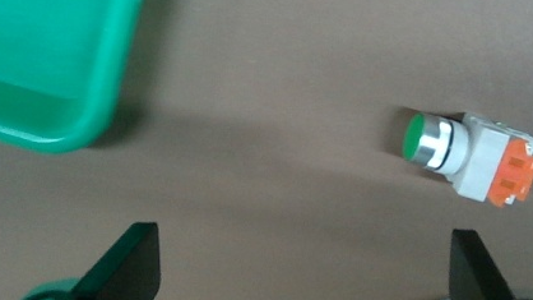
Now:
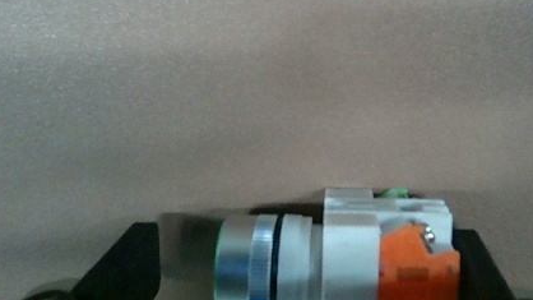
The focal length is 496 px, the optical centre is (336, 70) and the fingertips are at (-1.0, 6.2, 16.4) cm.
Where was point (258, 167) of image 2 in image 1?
[436, 91]
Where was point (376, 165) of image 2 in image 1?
[495, 107]
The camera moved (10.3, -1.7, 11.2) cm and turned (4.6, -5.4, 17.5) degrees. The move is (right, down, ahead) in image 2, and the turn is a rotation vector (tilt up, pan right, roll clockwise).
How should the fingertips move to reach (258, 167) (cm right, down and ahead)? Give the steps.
Same point in image 1: (436, 91)
Lens distortion: small
Without the rotation = (436, 91) rotated by (-4.6, 5.4, -17.5) degrees = (493, 92)
Disparity in x = 493 - 258 = 235 px
Pixels from centre = 493 - 336 = 157 px
Depth = (focal length * move right - pixels from centre * move ahead) / disparity = (496 * 10.3 - 157 * 11.2) / 235 = (5108.8 - 1758.4) / 235 = 3350.4 / 235 = 14.3 cm
Right of the camera = (x - centre x) * depth / focal length = (258 - 336) * 14.3 / 496 = -2.2 cm
Down from the camera = (y - centre y) * depth / focal length = (167 - 70) * 14.3 / 496 = 2.8 cm
From the fingertips = (right, down, depth) - fingertips = (-2.2, 2.8, 14.3) - (-1.0, 6.2, 16.4) = (-1.2, -3.4, -2.1) cm
Between the fingers? no
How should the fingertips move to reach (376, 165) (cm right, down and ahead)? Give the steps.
Same point in image 1: (495, 107)
Lens distortion: small
Without the rotation = (495, 107) rotated by (-4.6, 5.4, -17.5) degrees = (559, 90)
Disparity in x = 559 - 376 = 183 px
Pixels from centre = 559 - 336 = 223 px
Depth = (focal length * move right - pixels from centre * move ahead) / disparity = (496 * 10.3 - 223 * 11.2) / 183 = (5108.8 - 2497.6) / 183 = 2611.2 / 183 = 14.3 cm
Right of the camera = (x - centre x) * depth / focal length = (376 - 336) * 14.3 / 496 = 1.2 cm
Down from the camera = (y - centre y) * depth / focal length = (165 - 70) * 14.3 / 496 = 2.7 cm
From the fingertips = (right, down, depth) - fingertips = (1.2, 2.7, 14.3) - (-1.0, 6.2, 16.4) = (2.2, -3.5, -2.1) cm
Between the fingers? no
